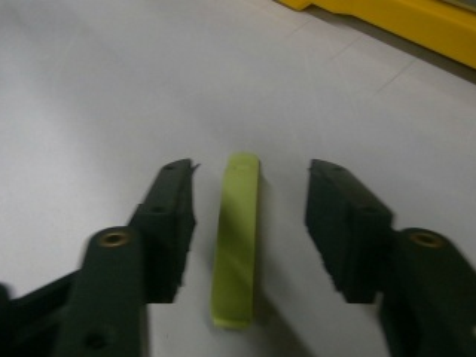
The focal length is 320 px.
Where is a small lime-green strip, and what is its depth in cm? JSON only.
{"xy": [234, 268], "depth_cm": 10.7}
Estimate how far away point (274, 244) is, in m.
0.12
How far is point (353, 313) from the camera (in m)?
0.10
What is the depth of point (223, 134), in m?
0.15
